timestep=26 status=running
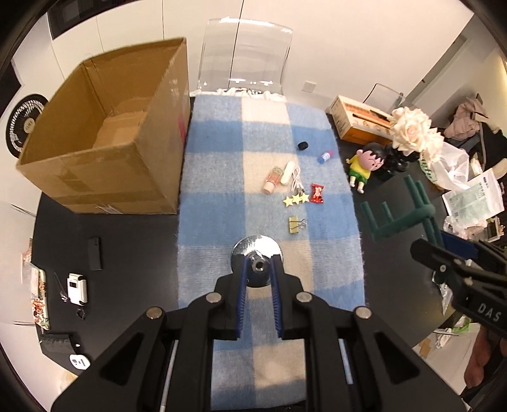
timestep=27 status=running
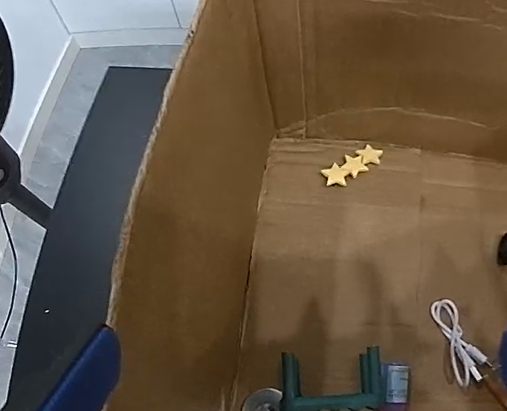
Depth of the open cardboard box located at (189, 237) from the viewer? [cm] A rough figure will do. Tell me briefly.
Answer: The camera is 20 cm from the open cardboard box located at (189, 237).
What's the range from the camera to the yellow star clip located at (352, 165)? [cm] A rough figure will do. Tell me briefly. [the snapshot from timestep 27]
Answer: It's 36 cm away.
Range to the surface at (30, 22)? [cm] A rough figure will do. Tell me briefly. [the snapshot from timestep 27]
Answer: Roughly 120 cm from the viewpoint.
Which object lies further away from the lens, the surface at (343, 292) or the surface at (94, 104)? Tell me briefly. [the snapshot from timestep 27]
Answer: I think the surface at (94, 104).
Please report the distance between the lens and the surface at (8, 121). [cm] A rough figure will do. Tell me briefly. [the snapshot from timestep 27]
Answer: Approximately 122 cm.
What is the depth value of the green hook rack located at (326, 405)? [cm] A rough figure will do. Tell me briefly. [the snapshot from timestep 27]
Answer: Looks like 25 cm.
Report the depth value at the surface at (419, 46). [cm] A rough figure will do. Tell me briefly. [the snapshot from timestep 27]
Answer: The depth is 27 cm.
